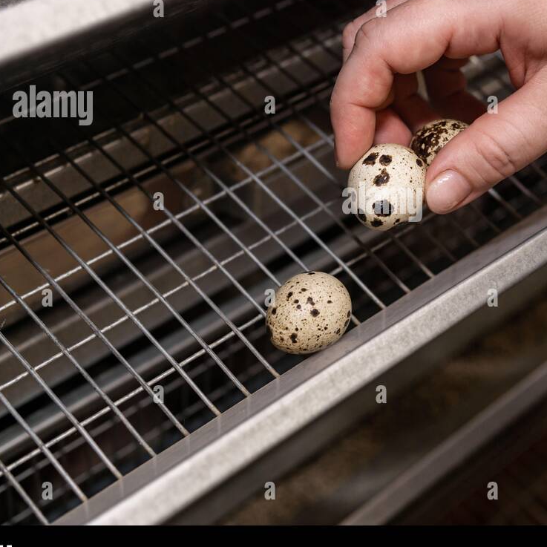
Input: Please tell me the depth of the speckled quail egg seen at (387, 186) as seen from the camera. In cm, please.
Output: 41.7
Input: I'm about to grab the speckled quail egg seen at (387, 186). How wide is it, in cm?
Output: 2.5
